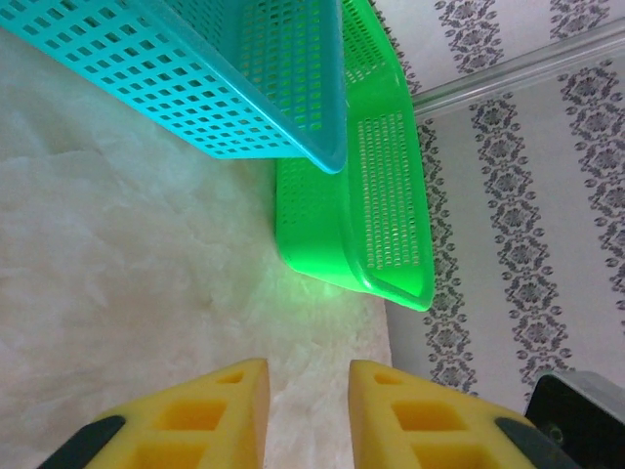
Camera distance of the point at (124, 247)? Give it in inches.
9 inches
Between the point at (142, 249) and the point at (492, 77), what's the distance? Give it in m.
0.63 meters
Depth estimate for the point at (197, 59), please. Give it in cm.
17 centimeters
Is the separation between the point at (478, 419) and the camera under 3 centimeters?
No
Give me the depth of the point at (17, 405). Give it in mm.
178 millimeters
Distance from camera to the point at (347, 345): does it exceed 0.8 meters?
No
